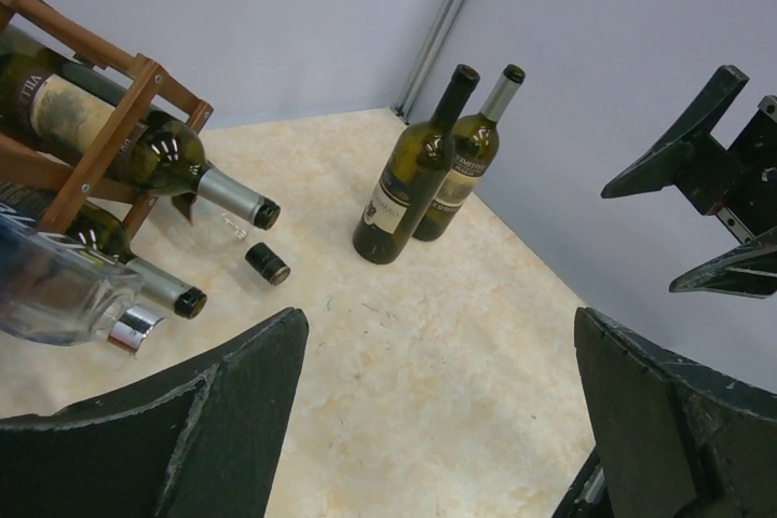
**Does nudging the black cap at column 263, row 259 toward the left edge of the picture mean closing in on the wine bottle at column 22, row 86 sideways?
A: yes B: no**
A: yes

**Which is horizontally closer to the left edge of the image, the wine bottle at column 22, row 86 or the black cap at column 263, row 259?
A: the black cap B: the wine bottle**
B: the wine bottle

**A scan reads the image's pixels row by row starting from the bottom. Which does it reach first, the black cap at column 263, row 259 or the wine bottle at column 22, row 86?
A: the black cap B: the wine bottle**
A: the black cap

